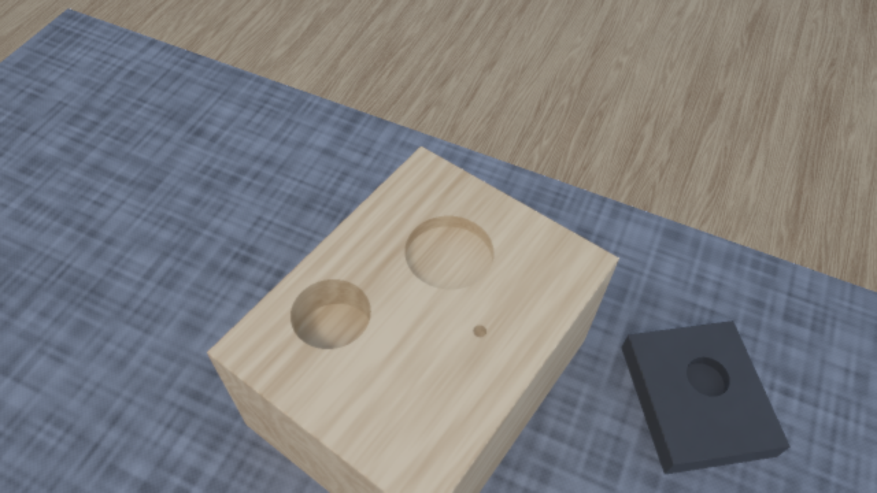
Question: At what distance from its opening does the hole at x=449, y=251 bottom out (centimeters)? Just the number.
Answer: 0.8

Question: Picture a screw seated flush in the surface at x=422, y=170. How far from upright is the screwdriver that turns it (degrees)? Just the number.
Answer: 0

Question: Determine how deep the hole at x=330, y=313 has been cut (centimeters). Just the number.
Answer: 2.1

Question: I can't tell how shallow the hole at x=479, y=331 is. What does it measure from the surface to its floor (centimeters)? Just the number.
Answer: 0.4

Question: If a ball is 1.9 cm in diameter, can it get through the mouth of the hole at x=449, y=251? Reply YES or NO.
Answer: YES.

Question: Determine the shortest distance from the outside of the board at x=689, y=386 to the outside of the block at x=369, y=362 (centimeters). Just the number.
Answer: 2.0

